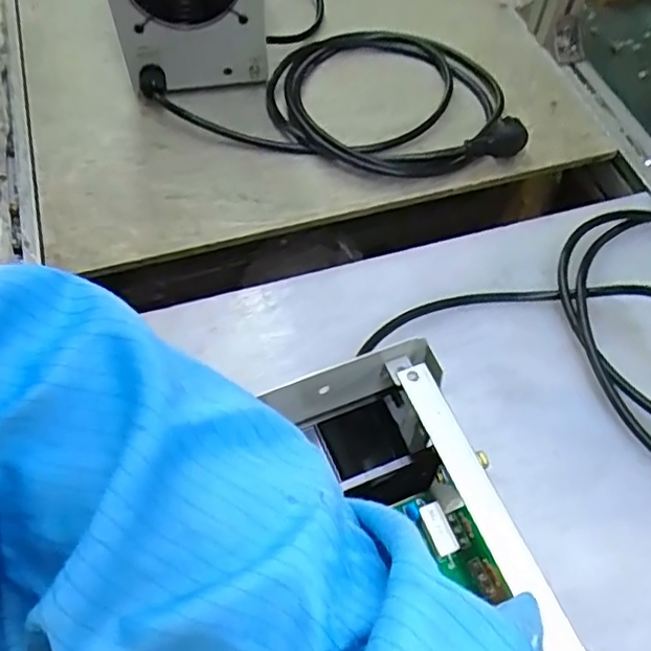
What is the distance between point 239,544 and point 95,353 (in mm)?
67

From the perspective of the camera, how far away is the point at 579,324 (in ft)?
1.773

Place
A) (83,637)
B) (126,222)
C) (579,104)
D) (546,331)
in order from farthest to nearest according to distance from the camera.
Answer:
(579,104) → (126,222) → (546,331) → (83,637)

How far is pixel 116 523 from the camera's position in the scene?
160 mm

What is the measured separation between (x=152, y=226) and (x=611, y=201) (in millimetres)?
460

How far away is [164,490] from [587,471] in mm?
419

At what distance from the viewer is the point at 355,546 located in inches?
7.45

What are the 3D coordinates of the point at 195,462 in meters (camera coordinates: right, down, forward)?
(-0.036, 0.038, 0.178)

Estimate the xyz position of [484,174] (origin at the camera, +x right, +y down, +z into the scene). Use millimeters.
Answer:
(164, -157, 665)

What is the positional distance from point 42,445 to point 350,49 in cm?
70.4

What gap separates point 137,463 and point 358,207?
0.505 meters

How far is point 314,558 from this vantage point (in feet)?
0.557

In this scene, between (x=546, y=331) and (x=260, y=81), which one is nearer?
(x=546, y=331)

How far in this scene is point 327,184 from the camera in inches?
25.03

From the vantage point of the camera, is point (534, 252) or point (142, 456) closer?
point (142, 456)

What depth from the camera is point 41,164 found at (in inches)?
26.60

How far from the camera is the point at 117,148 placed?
69.2 cm

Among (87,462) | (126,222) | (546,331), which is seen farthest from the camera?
(126,222)

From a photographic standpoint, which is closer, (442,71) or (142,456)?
(142,456)

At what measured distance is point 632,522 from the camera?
48.2 centimetres

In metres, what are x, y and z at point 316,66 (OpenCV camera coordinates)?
(-0.010, -0.297, 0.737)

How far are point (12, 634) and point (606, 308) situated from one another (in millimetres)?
511

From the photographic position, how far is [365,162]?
0.671 m
